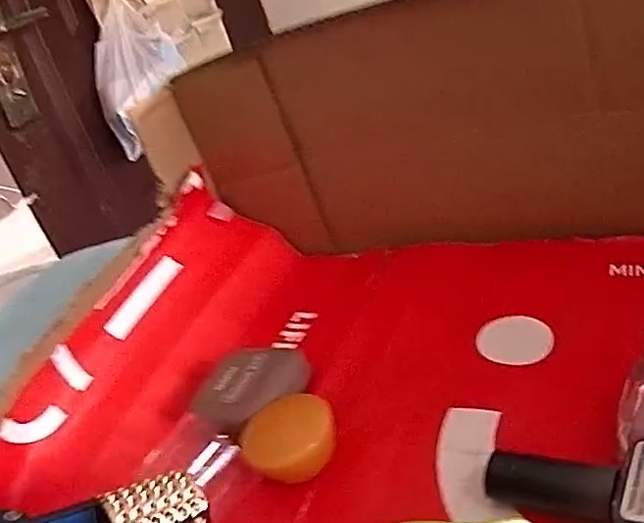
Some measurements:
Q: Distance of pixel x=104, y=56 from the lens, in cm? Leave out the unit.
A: 101.2
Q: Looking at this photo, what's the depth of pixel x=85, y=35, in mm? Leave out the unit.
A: 1004
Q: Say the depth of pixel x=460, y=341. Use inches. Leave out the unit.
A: 10.0
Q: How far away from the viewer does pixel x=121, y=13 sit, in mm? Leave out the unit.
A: 1016
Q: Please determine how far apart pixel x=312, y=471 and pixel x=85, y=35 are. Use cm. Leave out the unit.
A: 104.1
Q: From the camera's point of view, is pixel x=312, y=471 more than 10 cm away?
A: yes
